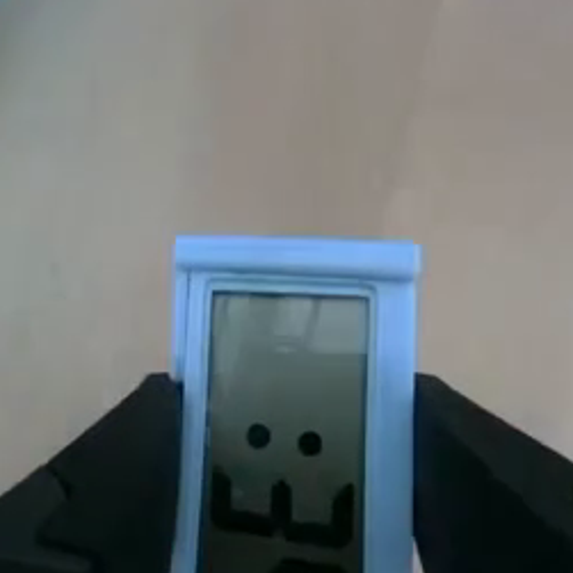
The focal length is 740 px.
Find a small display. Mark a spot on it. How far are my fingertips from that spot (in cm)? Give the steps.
Where the fingertips would meet: at (287, 408), depth ≈ 11.0 cm
Small display: at (281, 542), depth ≈ 9.2 cm
Forward = object depth - fingertip depth = 9.2 - 11.0 = -1.8 cm
Right of the fingertips ≈ -0.2 cm
Down from the fingertips ≈ 1.4 cm
Distance = sqrt(forward^2 + right^2 + down^2) = sqrt((-1.8)^2 + (-0.2)^2 + 1.4^2) = 2.3 cm
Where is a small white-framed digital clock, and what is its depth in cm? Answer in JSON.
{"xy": [291, 304], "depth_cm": 9.9}
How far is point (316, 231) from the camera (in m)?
0.165
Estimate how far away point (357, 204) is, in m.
0.168
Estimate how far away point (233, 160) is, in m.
0.165
